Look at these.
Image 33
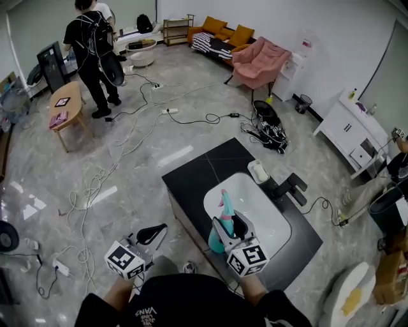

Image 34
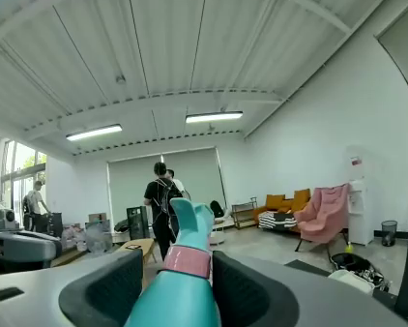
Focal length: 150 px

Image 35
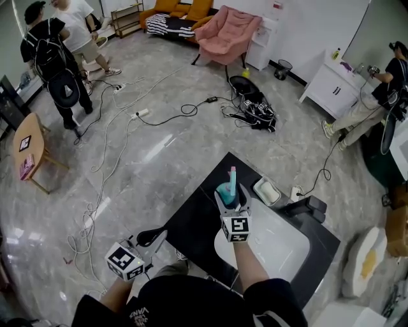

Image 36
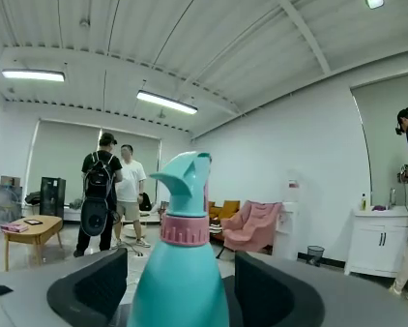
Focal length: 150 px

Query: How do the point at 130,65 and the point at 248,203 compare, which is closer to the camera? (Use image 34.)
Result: the point at 130,65
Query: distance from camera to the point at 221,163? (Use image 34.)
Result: 4.72 m
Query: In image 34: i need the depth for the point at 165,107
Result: 2.60 m
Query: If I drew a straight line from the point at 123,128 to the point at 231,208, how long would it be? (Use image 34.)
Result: 3.84 m
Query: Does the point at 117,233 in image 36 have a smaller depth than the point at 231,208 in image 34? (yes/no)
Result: yes
